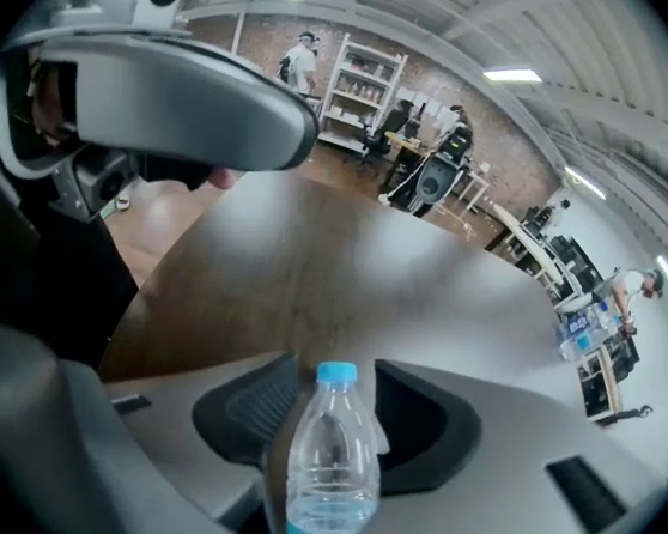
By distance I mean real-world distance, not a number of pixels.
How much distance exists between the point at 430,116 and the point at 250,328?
454.7cm

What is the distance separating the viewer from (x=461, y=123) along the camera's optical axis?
121.5 cm

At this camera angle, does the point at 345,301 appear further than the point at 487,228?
No

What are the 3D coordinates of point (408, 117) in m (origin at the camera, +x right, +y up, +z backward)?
(1.103, 2.235, -2.088)

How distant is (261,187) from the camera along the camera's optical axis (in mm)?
322

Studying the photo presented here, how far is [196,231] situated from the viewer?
0.717 feet

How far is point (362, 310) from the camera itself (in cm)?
22.1

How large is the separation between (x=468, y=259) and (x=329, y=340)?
0.408 meters

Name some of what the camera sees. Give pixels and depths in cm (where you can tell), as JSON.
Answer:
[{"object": "blue cap", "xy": [336, 376]}, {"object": "bottle", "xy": [331, 477]}, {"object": "dark table", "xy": [352, 261], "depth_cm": 26.8}]

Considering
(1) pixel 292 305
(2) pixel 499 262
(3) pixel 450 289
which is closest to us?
(1) pixel 292 305

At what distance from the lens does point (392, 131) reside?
224.4 cm

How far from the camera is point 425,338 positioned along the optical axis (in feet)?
0.717

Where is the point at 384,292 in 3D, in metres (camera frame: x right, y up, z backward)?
(0.073, -0.037, -0.249)

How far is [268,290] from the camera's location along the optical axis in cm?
20.2

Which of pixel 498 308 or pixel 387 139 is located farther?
pixel 387 139

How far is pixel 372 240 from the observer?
31.3 cm

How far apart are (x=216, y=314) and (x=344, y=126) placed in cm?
399.4

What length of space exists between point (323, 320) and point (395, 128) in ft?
10.163
